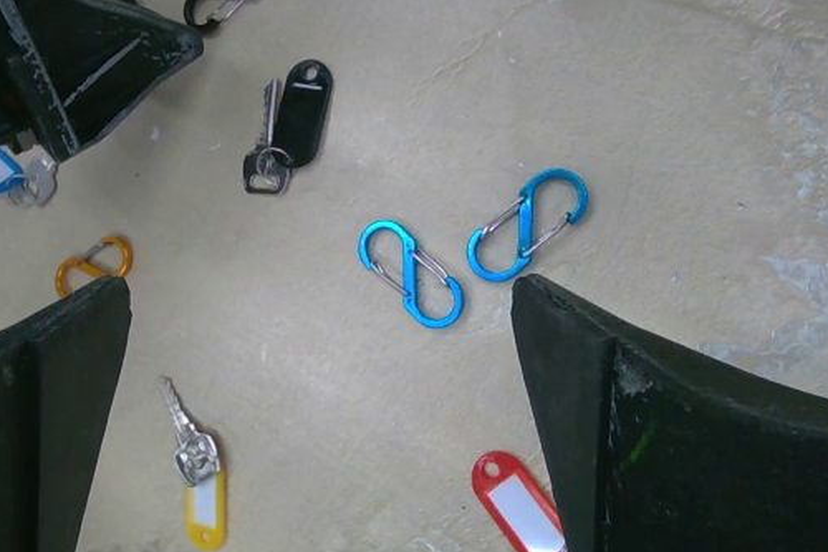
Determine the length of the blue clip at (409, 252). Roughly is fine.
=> 51 millimetres
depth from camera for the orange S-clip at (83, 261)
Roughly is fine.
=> 340 millimetres
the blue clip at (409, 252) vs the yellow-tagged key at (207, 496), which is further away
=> The yellow-tagged key
